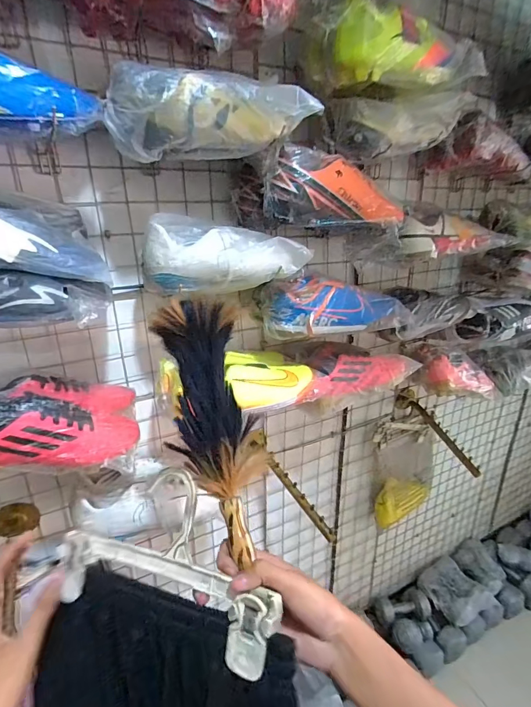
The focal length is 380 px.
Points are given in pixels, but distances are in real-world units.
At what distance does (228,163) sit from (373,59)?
26.9cm

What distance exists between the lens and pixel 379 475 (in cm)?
116.0

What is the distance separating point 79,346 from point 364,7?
67.1cm

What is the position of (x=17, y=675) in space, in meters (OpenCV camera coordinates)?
(-0.191, 0.249, 0.290)

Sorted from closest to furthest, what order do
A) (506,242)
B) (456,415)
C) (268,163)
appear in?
(268,163), (506,242), (456,415)

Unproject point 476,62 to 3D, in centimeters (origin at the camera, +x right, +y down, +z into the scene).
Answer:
(35.5, -49.0, 63.2)

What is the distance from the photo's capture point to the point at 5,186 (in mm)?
552

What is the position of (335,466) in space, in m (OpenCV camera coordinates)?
(0.204, 0.330, 1.095)

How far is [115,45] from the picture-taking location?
22.01 inches

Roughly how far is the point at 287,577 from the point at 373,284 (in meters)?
0.763

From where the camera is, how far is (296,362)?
77.8 cm

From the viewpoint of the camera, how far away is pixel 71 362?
2.189 ft

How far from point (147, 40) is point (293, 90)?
0.798 ft

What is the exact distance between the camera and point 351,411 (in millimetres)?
1045

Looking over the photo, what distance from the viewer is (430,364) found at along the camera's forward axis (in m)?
0.930

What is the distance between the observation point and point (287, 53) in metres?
0.672

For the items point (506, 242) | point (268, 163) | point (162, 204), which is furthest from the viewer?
point (506, 242)

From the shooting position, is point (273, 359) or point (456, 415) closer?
point (273, 359)

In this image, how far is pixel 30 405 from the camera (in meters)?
0.508

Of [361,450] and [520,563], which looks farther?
[520,563]

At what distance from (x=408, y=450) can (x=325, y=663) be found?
0.938 meters

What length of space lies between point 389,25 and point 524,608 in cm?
195.2

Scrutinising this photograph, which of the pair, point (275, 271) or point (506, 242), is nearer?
point (275, 271)
